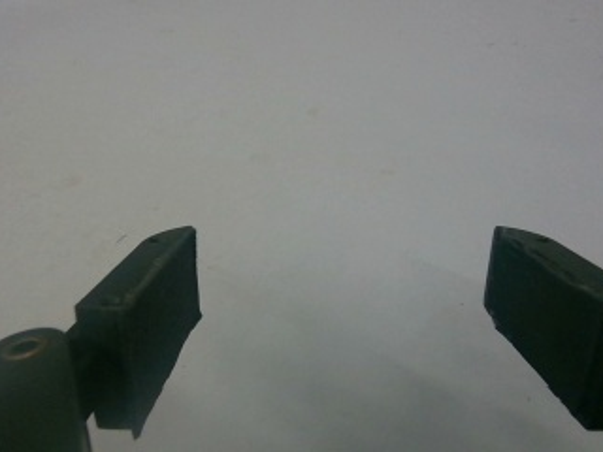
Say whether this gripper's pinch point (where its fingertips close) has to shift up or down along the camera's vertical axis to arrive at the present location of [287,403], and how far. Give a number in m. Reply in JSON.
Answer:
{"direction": "down", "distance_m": 0.046}

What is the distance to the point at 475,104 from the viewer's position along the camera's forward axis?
212mm

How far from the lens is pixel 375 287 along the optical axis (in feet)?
0.47

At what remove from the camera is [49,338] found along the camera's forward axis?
63mm

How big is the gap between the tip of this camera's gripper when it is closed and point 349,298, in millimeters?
36

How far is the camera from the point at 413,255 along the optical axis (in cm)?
15.2

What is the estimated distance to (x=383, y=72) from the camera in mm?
242

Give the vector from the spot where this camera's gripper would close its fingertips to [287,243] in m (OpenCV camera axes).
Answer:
(-0.015, 0.001, 0.049)

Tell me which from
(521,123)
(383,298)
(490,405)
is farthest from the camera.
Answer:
(521,123)

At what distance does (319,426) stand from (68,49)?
12.54 inches

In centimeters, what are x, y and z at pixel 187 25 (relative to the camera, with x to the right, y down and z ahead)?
(-8.7, -15.4, 31.3)

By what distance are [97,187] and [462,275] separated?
165mm

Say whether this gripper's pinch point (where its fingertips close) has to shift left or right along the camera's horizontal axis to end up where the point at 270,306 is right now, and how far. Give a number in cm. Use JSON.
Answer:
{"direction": "left", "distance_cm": 2.0}

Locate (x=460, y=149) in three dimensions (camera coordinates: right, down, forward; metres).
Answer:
(0.074, -0.036, 0.190)

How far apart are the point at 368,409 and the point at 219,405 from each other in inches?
1.73

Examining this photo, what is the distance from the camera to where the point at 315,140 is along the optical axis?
204 millimetres

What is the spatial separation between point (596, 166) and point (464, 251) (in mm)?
80

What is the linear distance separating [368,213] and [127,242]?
10.0cm

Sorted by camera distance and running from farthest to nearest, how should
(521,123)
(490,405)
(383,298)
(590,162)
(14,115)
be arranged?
(14,115), (521,123), (590,162), (383,298), (490,405)

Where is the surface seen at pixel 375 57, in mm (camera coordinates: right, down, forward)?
(47, -105, 255)

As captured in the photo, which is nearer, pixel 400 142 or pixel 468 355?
pixel 468 355

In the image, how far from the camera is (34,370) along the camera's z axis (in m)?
0.06

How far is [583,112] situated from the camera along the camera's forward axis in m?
0.20

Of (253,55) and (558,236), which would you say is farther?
(253,55)

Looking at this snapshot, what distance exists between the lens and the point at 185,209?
178 millimetres

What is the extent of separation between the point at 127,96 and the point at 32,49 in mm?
128

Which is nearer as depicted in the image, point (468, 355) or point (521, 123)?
point (468, 355)
